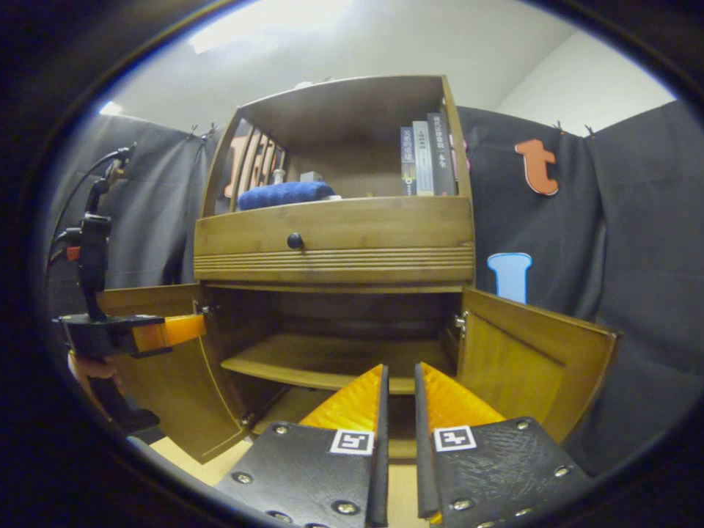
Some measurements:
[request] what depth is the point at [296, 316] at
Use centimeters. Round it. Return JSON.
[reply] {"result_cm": 59}
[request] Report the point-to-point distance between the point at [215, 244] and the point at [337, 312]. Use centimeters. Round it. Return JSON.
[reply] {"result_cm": 37}
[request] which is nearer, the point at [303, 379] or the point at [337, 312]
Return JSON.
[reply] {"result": "point at [303, 379]"}
